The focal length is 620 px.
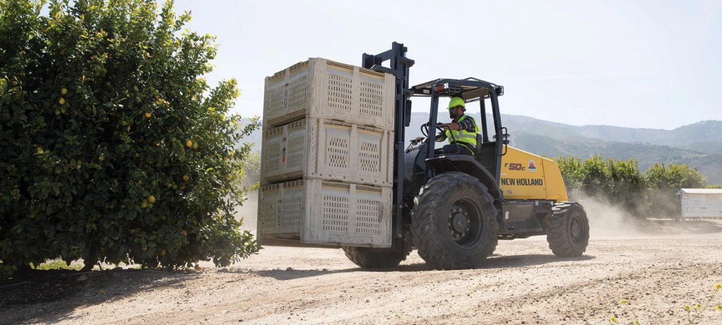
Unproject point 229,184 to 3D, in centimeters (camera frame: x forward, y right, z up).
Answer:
(905, -191, -31)

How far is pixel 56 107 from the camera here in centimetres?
747

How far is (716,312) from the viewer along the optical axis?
5.04 meters

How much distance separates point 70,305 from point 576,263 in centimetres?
629

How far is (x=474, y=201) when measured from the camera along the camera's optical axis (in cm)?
951

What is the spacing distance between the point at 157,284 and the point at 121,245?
801 millimetres

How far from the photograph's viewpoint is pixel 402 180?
938cm

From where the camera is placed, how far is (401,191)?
935 cm

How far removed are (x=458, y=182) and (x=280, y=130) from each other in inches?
107

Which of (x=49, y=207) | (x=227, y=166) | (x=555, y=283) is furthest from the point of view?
(x=227, y=166)

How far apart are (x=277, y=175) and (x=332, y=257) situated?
5226mm

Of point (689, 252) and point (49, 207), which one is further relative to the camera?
point (689, 252)

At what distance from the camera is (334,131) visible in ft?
27.9

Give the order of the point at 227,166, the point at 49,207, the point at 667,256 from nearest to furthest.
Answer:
the point at 49,207, the point at 227,166, the point at 667,256

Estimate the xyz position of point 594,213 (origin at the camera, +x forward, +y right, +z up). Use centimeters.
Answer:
(3484, 1305, -283)

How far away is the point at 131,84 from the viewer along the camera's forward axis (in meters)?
8.12

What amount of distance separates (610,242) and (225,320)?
49.0 ft

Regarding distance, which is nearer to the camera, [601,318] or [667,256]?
[601,318]

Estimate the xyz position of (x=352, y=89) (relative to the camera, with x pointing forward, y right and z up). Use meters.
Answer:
(8.67, -0.12, 1.01)

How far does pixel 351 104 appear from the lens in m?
8.65

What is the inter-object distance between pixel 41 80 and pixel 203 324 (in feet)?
13.8

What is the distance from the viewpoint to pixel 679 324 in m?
4.68

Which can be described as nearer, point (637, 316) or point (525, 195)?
point (637, 316)
